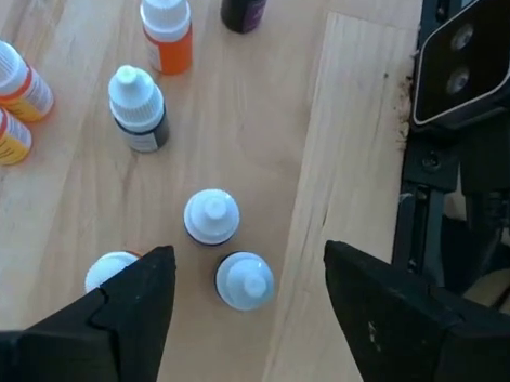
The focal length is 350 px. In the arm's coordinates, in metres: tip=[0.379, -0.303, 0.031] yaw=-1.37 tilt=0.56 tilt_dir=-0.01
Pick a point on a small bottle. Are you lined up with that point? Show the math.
Small bottle: at (1, 74)
Going straight down, the gripper lands at: (228, 254)
Offset right in the image: about -0.081 m
Offset up in the image: about 0.058 m
Image right, in the arm's axes = (cos(yaw), sin(yaw)) = (cos(-1.37), sin(-1.37)) = (0.199, -0.980)
Image up, in the arm's axes = (-sin(yaw), cos(yaw)) = (0.980, 0.199)
Move = offset right * image right + offset up * image up = -0.081 * (0.199, -0.980) + 0.058 * (0.980, 0.199) = (0.041, 0.091) m
New position = tip + move = (0.379, -0.303) + (0.041, 0.091) = (0.420, -0.212) m
Distance to move = sqrt(0.041^2 + 0.091^2) = 0.100 m
Lined up (within 0.02 m)? 0.100 >= 0.02, so no
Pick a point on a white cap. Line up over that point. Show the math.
White cap: at (210, 212)
Going straight down, the gripper lands at: (228, 254)
Offset right in the image: about -0.012 m
Offset up in the image: about 0.011 m
Image right, in the arm's axes = (cos(yaw), sin(yaw)) = (cos(-1.37), sin(-1.37)) = (0.199, -0.980)
Image up, in the arm's axes = (-sin(yaw), cos(yaw)) = (0.980, 0.199)
Move = offset right * image right + offset up * image up = -0.012 * (0.199, -0.980) + 0.011 * (0.980, 0.199) = (0.008, 0.014) m
New position = tip + move = (0.379, -0.303) + (0.008, 0.014) = (0.387, -0.289) m
Distance to move = sqrt(0.008^2 + 0.014^2) = 0.016 m
Already lined up (within 0.02 m)? 0.016 < 0.02, so yes
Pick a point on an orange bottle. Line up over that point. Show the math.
Orange bottle: at (165, 8)
Going straight down, the gripper lands at: (228, 254)
Offset right in the image: about -0.027 m
Offset up in the image: about 0.080 m
Image right, in the arm's axes = (cos(yaw), sin(yaw)) = (cos(-1.37), sin(-1.37)) = (0.199, -0.980)
Image up, in the arm's axes = (-sin(yaw), cos(yaw)) = (0.980, 0.199)
Move = offset right * image right + offset up * image up = -0.027 * (0.199, -0.980) + 0.080 * (0.980, 0.199) = (0.073, 0.042) m
New position = tip + move = (0.379, -0.303) + (0.073, 0.042) = (0.452, -0.261) m
Distance to move = sqrt(0.073^2 + 0.042^2) = 0.084 m
Already lined up (within 0.02 m)? 0.084 >= 0.02, so no
